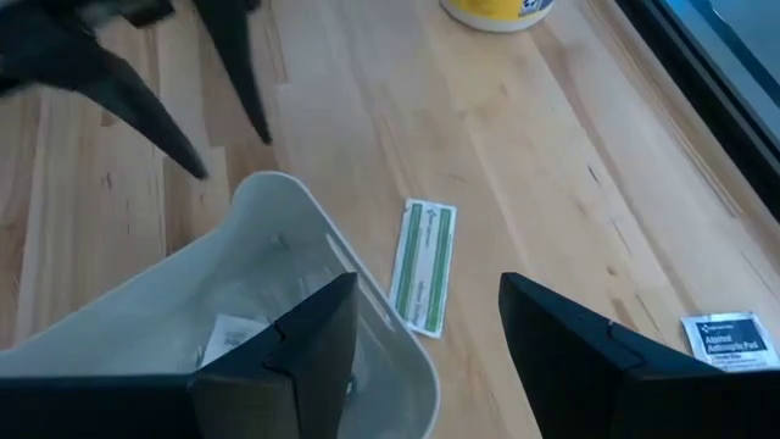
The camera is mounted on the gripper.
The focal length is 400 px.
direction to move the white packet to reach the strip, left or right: left
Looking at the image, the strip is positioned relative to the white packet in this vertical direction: up.
